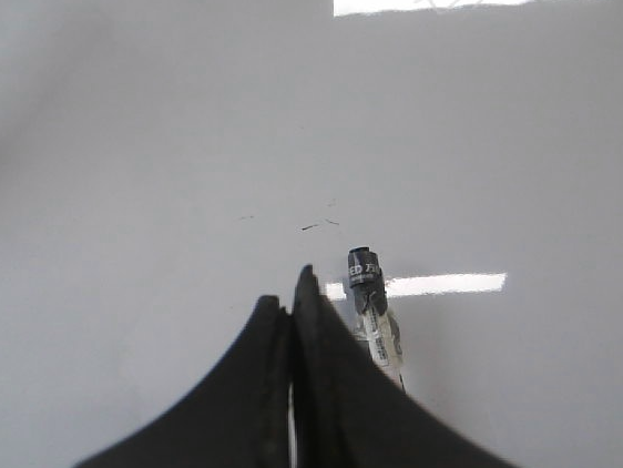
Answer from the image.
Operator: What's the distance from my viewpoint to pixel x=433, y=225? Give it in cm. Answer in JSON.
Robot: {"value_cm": 37.8}
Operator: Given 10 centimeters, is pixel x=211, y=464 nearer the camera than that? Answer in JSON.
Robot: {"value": true}
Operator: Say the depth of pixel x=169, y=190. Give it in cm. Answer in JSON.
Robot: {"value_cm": 37.9}
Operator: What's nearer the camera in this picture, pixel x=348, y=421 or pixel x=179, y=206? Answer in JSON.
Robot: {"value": "pixel x=348, y=421"}
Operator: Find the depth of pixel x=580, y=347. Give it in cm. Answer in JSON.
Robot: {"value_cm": 36.4}
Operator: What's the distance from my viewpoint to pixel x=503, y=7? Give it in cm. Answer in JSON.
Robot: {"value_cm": 41.0}
